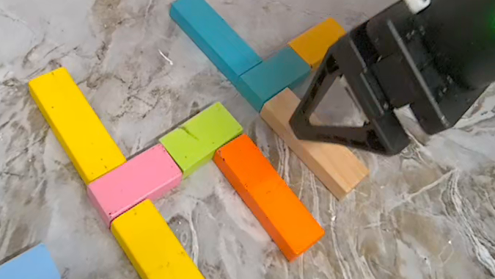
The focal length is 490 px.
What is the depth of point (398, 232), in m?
0.368
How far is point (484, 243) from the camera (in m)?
0.378
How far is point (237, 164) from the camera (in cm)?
35.7
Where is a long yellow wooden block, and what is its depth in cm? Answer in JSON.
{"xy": [166, 267], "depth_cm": 30.7}
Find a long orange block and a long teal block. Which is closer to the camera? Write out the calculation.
Long orange block: at (284, 216), depth ≈ 34.2 cm
Long teal block: at (196, 17), depth ≈ 42.6 cm
Compare the depths: 34.2 < 42.6
Closer to the camera: long orange block
